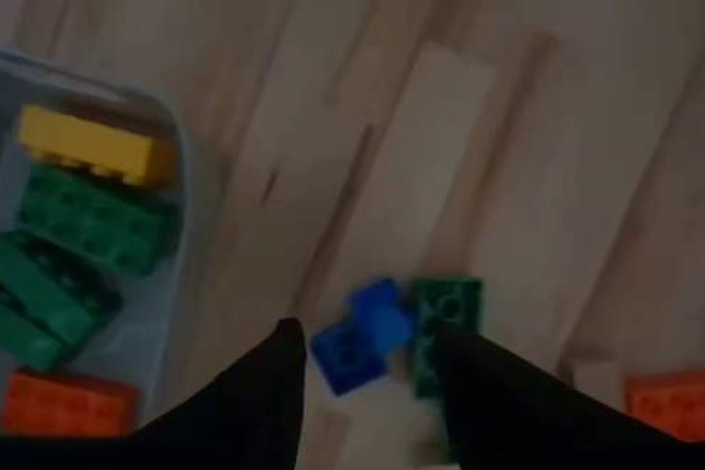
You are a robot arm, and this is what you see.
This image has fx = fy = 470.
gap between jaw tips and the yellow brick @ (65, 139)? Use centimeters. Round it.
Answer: 19
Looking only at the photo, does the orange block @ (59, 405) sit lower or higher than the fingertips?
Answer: Lower
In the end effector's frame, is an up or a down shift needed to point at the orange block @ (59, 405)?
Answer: down
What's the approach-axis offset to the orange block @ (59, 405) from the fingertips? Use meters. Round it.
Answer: 0.11
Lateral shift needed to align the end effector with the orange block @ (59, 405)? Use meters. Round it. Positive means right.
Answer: -0.16
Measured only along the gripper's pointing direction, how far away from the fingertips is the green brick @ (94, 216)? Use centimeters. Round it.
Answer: 11
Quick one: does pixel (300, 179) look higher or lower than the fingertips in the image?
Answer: Higher
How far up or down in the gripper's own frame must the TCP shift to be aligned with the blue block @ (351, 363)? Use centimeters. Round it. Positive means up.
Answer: -7
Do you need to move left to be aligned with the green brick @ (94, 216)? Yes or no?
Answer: Yes
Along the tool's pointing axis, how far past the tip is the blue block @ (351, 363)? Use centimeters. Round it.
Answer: 11
